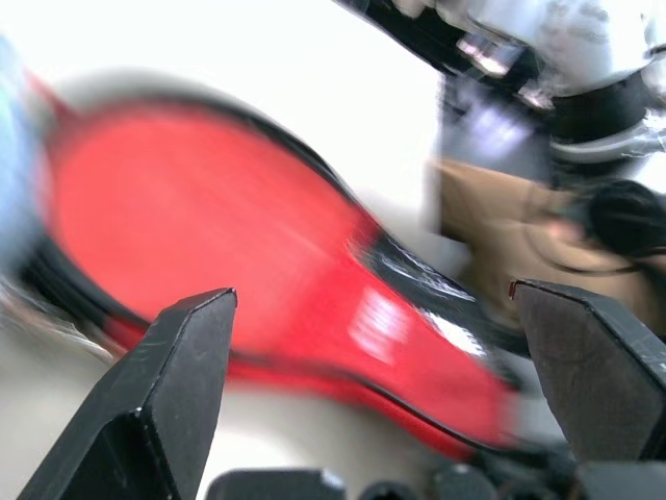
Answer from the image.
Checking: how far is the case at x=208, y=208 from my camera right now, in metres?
Approximately 0.21 m.
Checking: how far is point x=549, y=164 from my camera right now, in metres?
Approximately 0.32 m.
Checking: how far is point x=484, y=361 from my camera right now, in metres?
Approximately 0.23 m.
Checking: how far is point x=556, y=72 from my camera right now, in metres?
Approximately 0.28 m.
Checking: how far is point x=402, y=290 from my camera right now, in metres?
Approximately 0.23 m.
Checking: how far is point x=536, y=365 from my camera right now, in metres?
Approximately 0.09 m.
